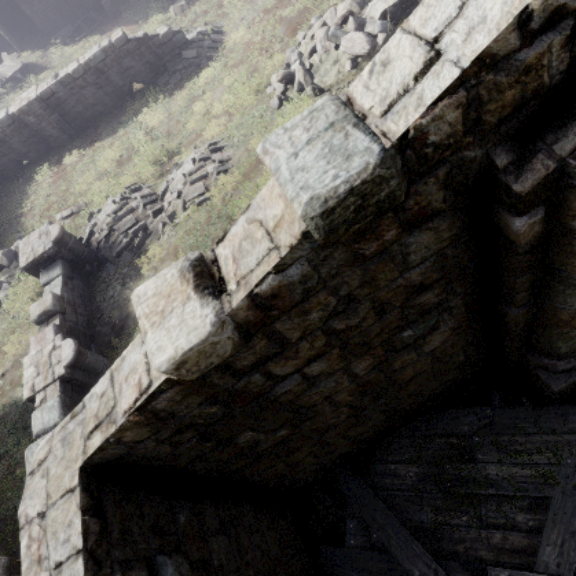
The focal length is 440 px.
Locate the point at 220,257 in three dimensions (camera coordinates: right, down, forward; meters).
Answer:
(-0.51, -0.23, 3.30)

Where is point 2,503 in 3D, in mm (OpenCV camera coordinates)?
(-7164, 5377, 11261)

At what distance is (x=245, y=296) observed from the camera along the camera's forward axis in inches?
117

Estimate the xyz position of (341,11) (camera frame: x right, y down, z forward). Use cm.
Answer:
(169, -871, 1341)

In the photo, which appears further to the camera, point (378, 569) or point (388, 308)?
point (378, 569)

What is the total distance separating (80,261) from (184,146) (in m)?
5.88

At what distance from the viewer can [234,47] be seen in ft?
62.6

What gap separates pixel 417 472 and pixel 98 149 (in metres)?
18.4

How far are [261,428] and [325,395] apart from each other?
760 mm

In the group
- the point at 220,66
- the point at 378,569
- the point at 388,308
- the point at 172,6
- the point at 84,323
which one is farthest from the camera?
the point at 172,6

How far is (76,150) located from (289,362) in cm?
2000

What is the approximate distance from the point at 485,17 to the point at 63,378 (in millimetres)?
11309

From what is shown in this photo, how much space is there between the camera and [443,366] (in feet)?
18.9

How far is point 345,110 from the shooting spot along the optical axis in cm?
275

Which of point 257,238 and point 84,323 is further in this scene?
point 84,323

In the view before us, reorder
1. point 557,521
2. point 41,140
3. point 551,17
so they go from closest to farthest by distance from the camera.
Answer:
point 551,17, point 557,521, point 41,140

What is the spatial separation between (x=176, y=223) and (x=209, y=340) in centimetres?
1128

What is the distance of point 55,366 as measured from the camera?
10.9 meters

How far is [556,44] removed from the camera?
2448mm

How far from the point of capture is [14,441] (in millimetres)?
12077

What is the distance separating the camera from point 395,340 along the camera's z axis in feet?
14.9

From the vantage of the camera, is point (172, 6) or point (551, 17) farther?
point (172, 6)

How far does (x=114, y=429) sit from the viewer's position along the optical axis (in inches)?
140
